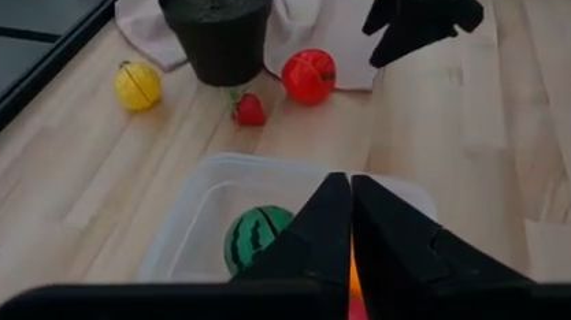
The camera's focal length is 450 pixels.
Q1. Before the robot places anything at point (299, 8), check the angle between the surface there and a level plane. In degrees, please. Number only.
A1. 3

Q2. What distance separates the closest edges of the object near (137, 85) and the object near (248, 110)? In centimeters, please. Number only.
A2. 9.0

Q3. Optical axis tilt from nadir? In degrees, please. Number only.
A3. 40

